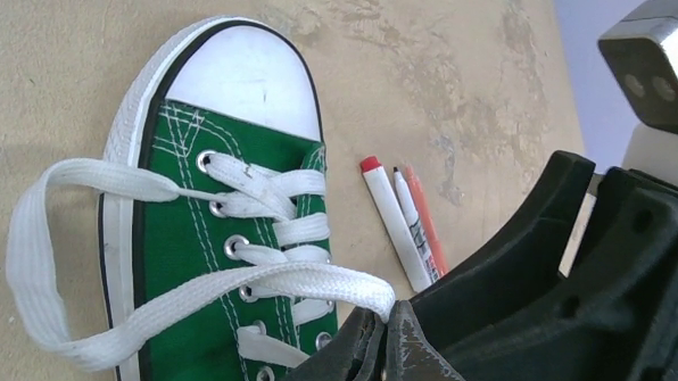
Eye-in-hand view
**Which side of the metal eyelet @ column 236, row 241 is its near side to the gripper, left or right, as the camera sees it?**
right

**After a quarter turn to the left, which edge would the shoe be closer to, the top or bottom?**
bottom

